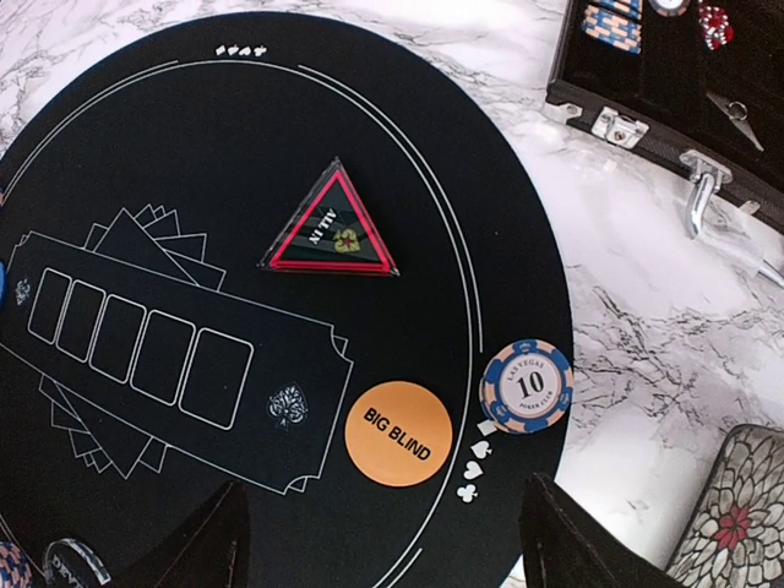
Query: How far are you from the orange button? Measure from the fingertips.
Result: 9.3 centimetres
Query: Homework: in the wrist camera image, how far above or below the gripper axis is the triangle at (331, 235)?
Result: up by 2.2 centimetres
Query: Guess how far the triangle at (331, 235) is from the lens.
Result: 20.6 centimetres
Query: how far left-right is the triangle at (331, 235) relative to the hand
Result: left by 2.5 centimetres
